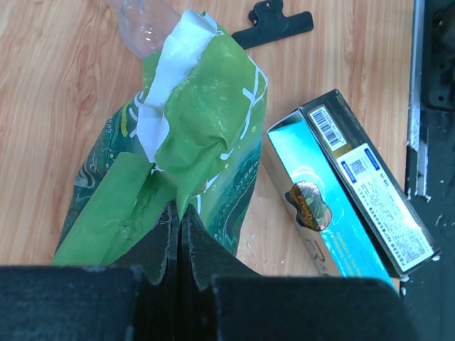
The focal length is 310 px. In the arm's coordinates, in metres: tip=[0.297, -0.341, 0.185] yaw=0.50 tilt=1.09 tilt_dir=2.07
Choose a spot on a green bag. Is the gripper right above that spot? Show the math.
Green bag: at (175, 150)
Spot straight below the gripper: (179, 222)
Gap right in the image ≈ -0.002 m
Gap up in the image ≈ 0.024 m
Image right, in the arm's axes = (cos(yaw), sin(yaw)) = (cos(0.50), sin(0.50)) = (0.878, 0.479)
Image up, in the arm's axes = (-sin(yaw), cos(yaw)) = (-0.479, 0.878)
Move = gap right × image right + gap up × image up = -0.002 × (0.878, 0.479) + 0.024 × (-0.479, 0.878) = (-0.013, 0.020) m
Goal = tip + move = (0.297, -0.341) + (-0.013, 0.020) = (0.284, -0.321) m
Length of the move = √((-0.013)² + 0.020²) = 0.024 m
Lined up (within 0.02 m)? 0.024 ≥ 0.02, so no
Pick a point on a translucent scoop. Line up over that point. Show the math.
Translucent scoop: at (148, 18)
Spot straight below the gripper: (179, 222)
Gap right in the image ≈ -0.035 m
Gap up in the image ≈ 0.217 m
Image right, in the arm's axes = (cos(yaw), sin(yaw)) = (cos(0.50), sin(0.50)) = (0.878, 0.479)
Image up, in the arm's axes = (-sin(yaw), cos(yaw)) = (-0.479, 0.878)
Move = gap right × image right + gap up × image up = -0.035 × (0.878, 0.479) + 0.217 × (-0.479, 0.878) = (-0.135, 0.174) m
Goal = tip + move = (0.297, -0.341) + (-0.135, 0.174) = (0.162, -0.167) m
Length of the move = √((-0.135)² + 0.174²) = 0.220 m
Lined up already (within 0.02 m)? 0.220 ≥ 0.02, so no
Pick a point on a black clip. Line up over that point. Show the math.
Black clip: at (276, 26)
Spot straight below the gripper: (179, 222)
Gap right in the image ≈ 0.110 m
Gap up in the image ≈ 0.225 m
Image right, in the arm's axes = (cos(yaw), sin(yaw)) = (cos(0.50), sin(0.50)) = (0.878, 0.479)
Image up, in the arm's axes = (-sin(yaw), cos(yaw)) = (-0.479, 0.878)
Move = gap right × image right + gap up × image up = 0.110 × (0.878, 0.479) + 0.225 × (-0.479, 0.878) = (-0.011, 0.250) m
Goal = tip + move = (0.297, -0.341) + (-0.011, 0.250) = (0.286, -0.091) m
Length of the move = √((-0.011)² + 0.250²) = 0.250 m
Lined up already (within 0.02 m)? 0.250 ≥ 0.02, so no
